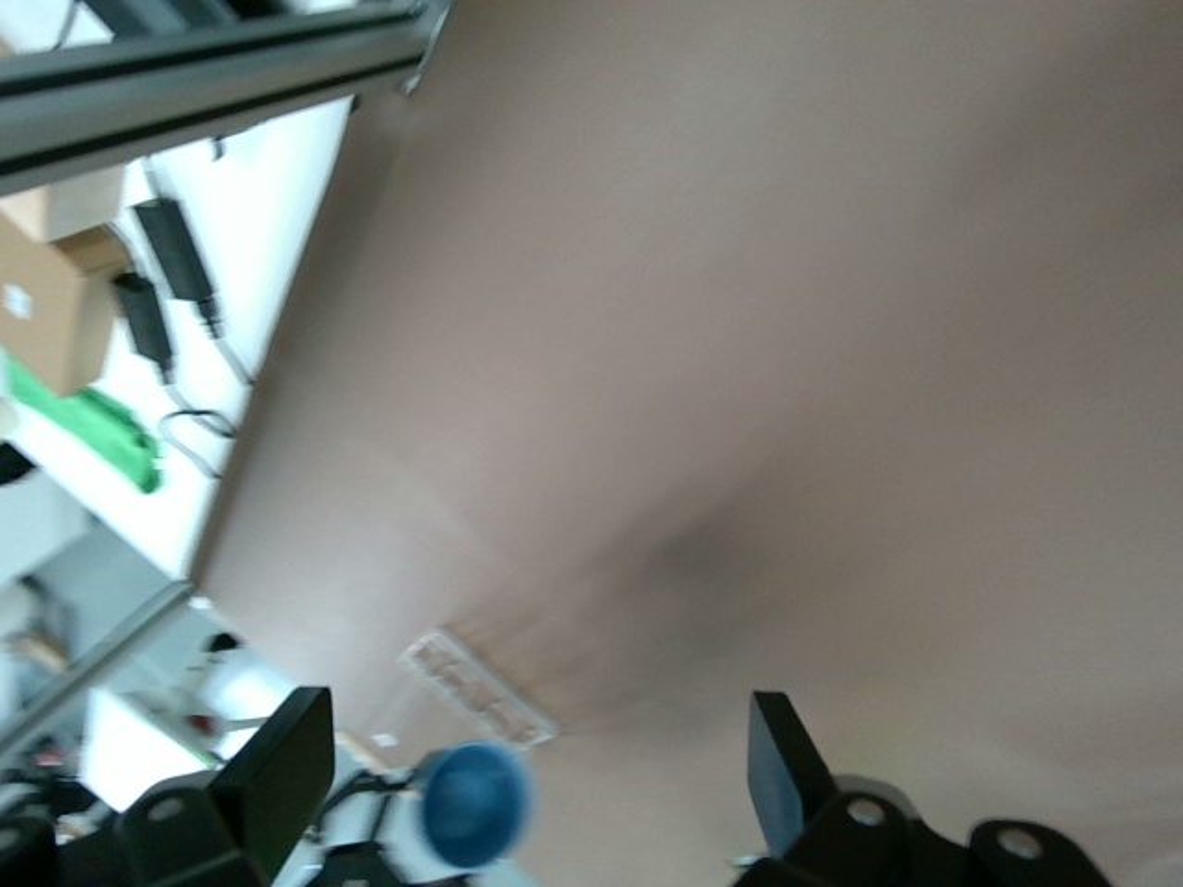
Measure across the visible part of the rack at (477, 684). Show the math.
Physical size ≈ 24.3 cm
Edges: (416, 639), (542, 742)
Apparent size = sqrt((542 - 416)^2 + (742 - 639)^2) = 163 px
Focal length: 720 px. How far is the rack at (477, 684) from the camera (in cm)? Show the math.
Distance = focal length * physical size / apparent size = 720 * 24.3 / 163 = 107.3 cm
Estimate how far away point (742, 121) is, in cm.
46.7
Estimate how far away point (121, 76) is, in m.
0.332
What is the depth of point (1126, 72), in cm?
37.3
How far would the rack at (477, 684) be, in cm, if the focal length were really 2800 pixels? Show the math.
Distance = focal length * physical size / apparent size = 2800 * 24.3 / 163 = 417.4 cm
